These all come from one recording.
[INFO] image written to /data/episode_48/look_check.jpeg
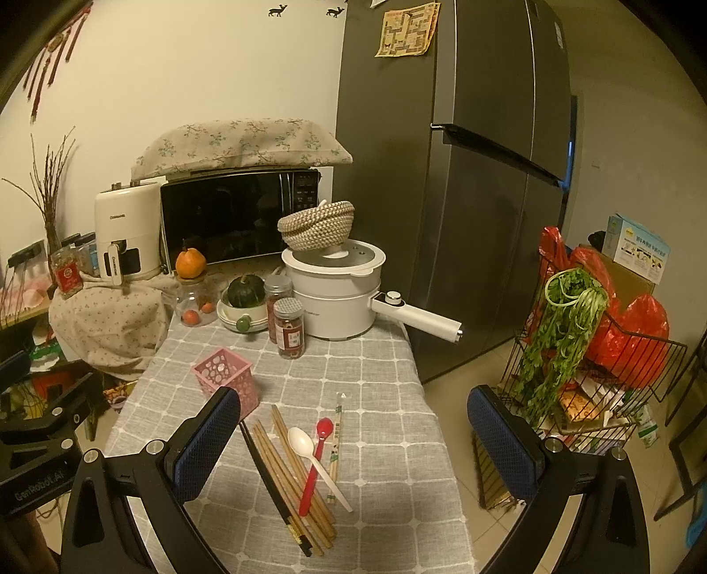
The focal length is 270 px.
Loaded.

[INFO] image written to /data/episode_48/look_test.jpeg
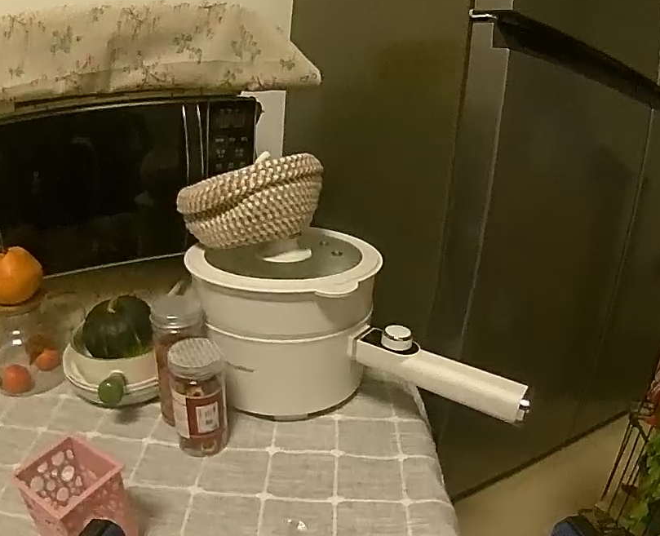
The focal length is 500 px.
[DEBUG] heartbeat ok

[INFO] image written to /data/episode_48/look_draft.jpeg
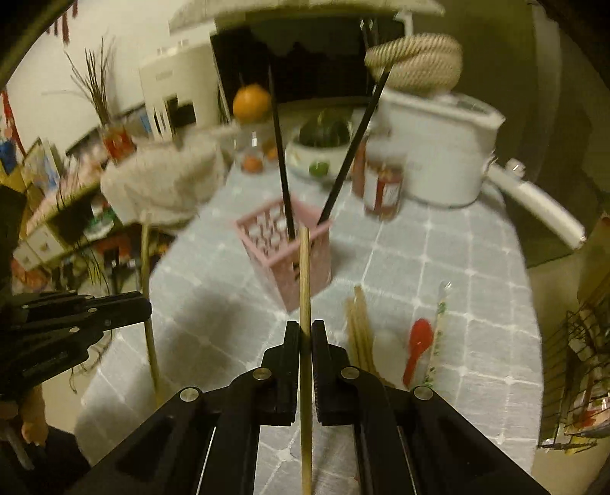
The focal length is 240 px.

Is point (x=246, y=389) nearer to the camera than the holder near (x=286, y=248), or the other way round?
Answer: point (x=246, y=389)
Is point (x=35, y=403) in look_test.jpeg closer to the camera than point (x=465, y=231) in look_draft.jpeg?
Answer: no
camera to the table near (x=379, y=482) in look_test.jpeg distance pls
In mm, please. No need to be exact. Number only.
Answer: 478
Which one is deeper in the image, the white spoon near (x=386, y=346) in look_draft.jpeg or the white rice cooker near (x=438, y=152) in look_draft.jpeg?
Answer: white rice cooker
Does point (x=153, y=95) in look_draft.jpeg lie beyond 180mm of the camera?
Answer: yes
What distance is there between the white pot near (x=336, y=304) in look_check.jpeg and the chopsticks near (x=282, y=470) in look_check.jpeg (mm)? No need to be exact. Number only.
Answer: 336
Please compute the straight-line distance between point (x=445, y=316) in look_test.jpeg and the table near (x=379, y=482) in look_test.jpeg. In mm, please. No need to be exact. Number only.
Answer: 283
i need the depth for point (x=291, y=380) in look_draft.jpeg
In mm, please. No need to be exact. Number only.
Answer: 73
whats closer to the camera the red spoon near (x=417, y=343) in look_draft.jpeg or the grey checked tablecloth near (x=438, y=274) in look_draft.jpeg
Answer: red spoon
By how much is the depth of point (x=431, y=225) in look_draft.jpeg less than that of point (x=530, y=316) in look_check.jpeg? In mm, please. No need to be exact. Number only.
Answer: 163
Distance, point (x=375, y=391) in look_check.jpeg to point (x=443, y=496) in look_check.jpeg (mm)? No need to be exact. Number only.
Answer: 232
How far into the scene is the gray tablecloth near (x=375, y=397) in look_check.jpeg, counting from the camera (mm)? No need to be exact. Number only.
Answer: 477
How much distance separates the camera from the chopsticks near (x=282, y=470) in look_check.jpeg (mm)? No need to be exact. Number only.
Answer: 332
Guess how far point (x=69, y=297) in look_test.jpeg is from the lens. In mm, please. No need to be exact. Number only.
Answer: 697
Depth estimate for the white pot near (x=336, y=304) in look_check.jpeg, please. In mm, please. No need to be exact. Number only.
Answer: 557
